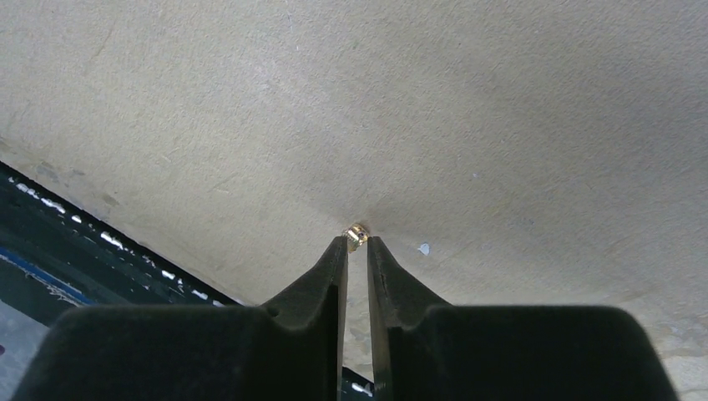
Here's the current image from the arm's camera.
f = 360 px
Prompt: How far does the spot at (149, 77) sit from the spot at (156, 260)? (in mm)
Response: It comes to 102 mm.

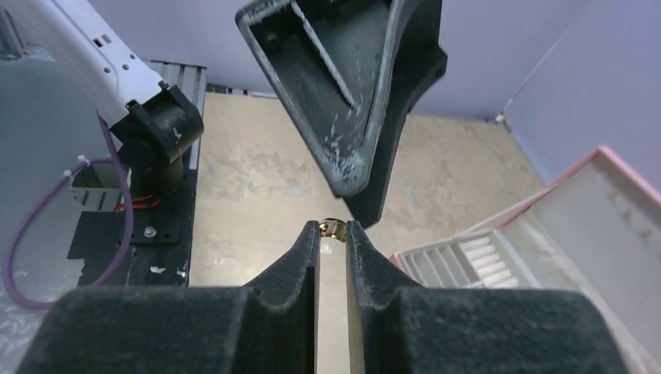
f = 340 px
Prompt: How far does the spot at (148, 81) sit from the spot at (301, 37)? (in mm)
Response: It comes to 297 mm.

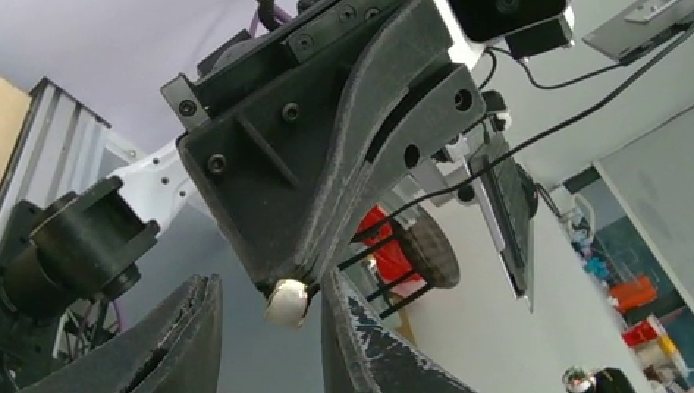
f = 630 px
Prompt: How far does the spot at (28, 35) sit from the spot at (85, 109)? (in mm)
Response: It comes to 113 mm.

